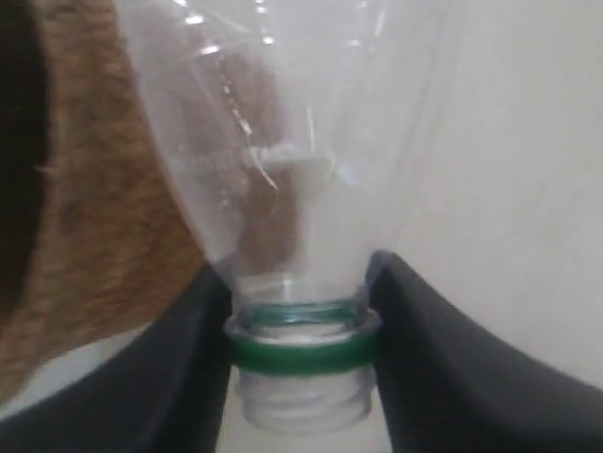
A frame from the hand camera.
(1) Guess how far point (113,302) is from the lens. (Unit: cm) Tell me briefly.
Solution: The camera is separated from point (113,302) by 22.9 centimetres.
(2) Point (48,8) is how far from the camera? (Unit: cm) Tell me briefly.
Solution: Point (48,8) is at a depth of 17.6 centimetres.
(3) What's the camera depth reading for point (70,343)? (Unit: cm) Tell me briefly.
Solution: In this image, the depth of point (70,343) is roughly 22.2 centimetres.
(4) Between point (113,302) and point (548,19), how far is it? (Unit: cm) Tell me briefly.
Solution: Measured in 3D, the distance from point (548,19) to point (113,302) is 29.5 centimetres.
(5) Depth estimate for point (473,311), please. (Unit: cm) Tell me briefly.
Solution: The range from the camera to point (473,311) is 32.5 centimetres.
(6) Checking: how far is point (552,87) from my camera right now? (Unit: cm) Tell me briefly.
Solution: Relative to the camera, point (552,87) sits at a depth of 31.1 centimetres.
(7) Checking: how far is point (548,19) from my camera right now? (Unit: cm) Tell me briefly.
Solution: Relative to the camera, point (548,19) sits at a depth of 31.4 centimetres.
